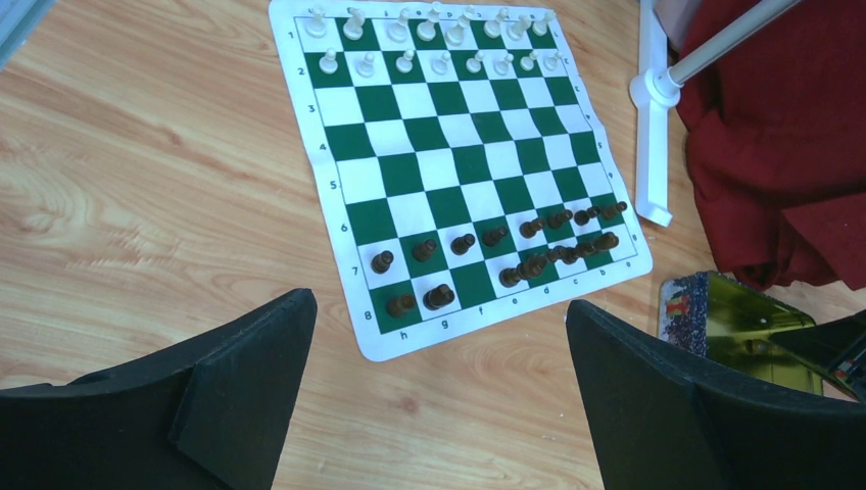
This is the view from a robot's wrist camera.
Which side of the fingers is the board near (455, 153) on, and how far over (millimetres)?
right by 11
How far is the board in front of your fingers, counting only the gripper's forward direction (millimetres)?
259
